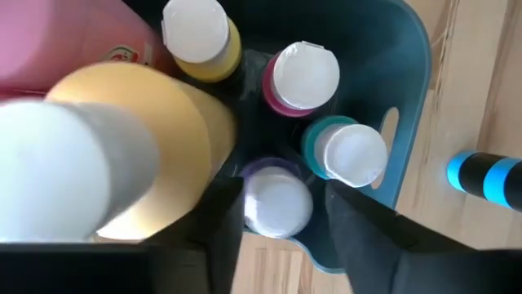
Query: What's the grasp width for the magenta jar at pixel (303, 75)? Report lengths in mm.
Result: It measures about 34 millimeters.
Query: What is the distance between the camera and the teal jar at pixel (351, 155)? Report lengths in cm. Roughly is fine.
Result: 11 centimeters.
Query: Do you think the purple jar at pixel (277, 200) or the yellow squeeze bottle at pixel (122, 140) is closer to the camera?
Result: Looks like the yellow squeeze bottle.
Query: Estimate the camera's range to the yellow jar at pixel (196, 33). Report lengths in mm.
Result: That's 103 millimeters.
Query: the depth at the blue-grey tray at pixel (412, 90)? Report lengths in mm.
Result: Around 134 millimeters.
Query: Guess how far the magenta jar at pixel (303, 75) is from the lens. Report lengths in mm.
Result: I'd say 106 millimeters.
